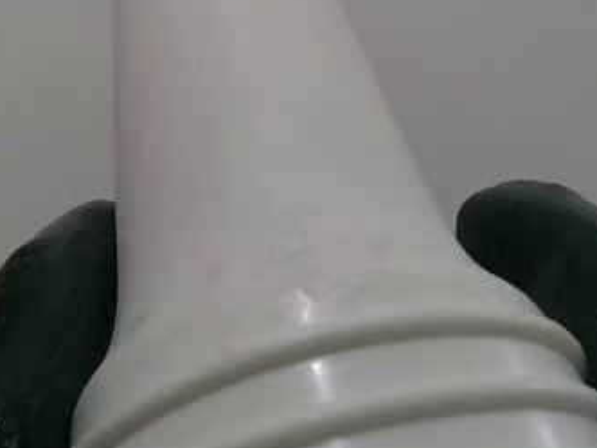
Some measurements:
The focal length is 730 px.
- straight-line distance the point at 150,162 to the loose white leg at 252,139: 1.1 cm
- distance from camera to the loose white leg at 252,139: 6.9 cm
- the point at 33,274 → the point at 328,92 length: 3.4 cm
- camera depth of the point at 33,274: 6.9 cm
- the point at 540,250 to the point at 279,119 straight line: 3.2 cm
- the point at 160,24 distance from lens: 7.8 cm
